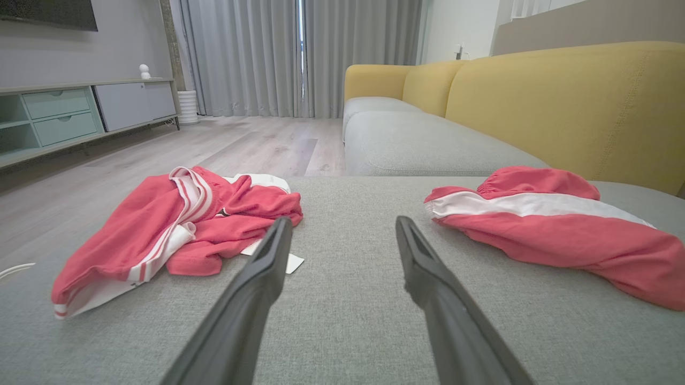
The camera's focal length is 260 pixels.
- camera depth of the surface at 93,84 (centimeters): 166
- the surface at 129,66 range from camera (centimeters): 235
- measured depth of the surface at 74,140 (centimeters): 158
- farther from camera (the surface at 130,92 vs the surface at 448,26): surface at 448,26
